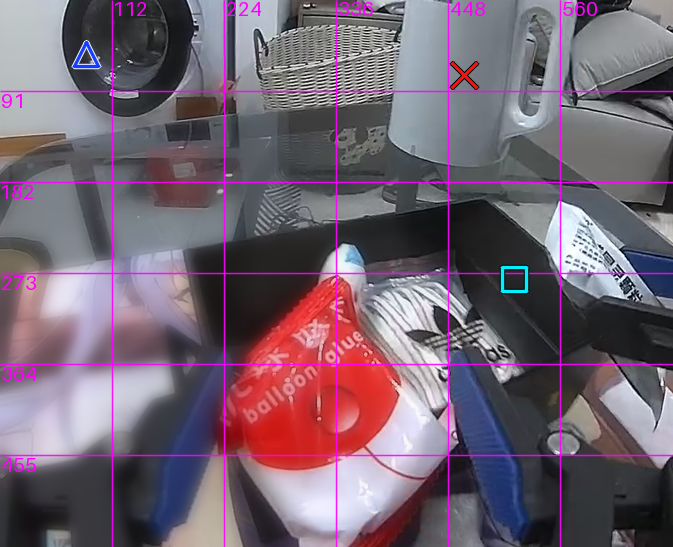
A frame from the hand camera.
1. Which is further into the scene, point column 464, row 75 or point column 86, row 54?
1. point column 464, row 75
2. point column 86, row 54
2.
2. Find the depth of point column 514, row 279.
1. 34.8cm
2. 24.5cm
2.
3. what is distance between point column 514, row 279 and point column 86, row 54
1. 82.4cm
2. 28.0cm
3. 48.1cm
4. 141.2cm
4.
